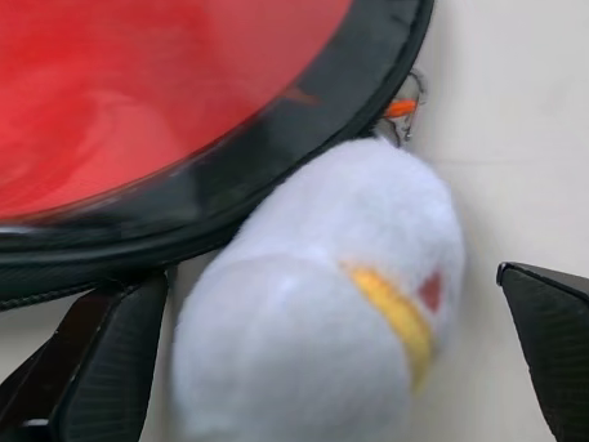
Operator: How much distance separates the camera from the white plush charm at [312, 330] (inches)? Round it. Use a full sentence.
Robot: In this image, the depth of the white plush charm at [312, 330] is roughly 3in.
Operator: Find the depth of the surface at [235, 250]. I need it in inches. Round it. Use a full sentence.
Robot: Relative to the camera, the surface at [235, 250] sits at a depth of 3in.
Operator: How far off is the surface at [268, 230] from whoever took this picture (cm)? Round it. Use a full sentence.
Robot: The estimated depth of the surface at [268, 230] from the camera is 8cm.
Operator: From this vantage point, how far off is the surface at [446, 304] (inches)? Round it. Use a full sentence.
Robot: The surface at [446, 304] has a depth from the camera of 4in.
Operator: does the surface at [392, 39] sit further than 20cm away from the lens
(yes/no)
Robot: no
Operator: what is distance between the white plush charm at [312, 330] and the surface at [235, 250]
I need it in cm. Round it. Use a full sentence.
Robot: The distance separating the white plush charm at [312, 330] and the surface at [235, 250] is roughly 2cm.
